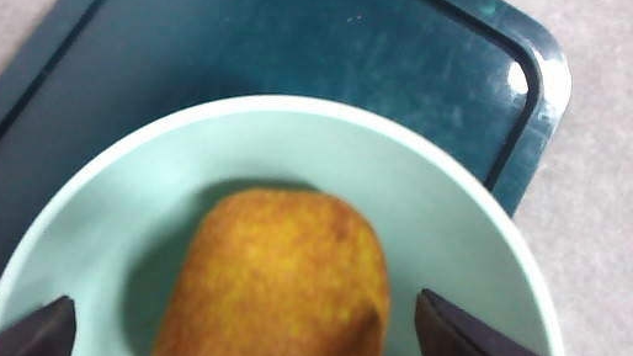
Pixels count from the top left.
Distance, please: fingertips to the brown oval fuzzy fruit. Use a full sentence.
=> The separation between the fingertips and the brown oval fuzzy fruit measures 0.006 m.
